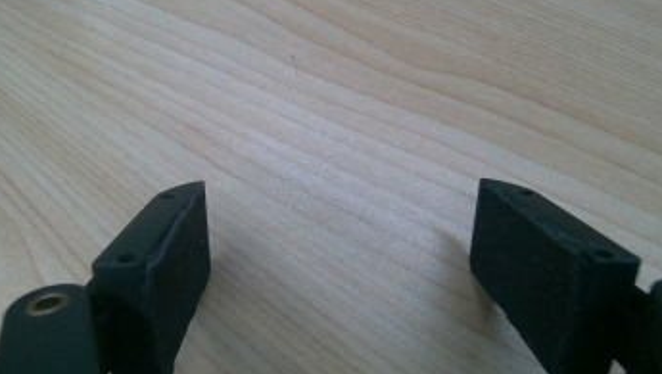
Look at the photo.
Pick the nearer of the spot at pixel (89, 225) and the spot at pixel (507, 20).
the spot at pixel (89, 225)
Okay, the spot at pixel (636, 94) versus the spot at pixel (407, 271): which one's closer to the camera?
the spot at pixel (407, 271)
Distance of the spot at pixel (599, 246) from the lens?
6.6 centimetres
Along the viewing direction, how far away is the spot at pixel (409, 93)?
13.6 centimetres
Checking: how far is the spot at pixel (599, 167) from my camera right now?
12.5 centimetres
Give an estimate of the distance between the spot at pixel (599, 246) and the spot at pixel (407, 271).
4.9 centimetres
What's the spatial distance between the spot at pixel (89, 225) and the spot at pixel (507, 20)?
15.5 centimetres
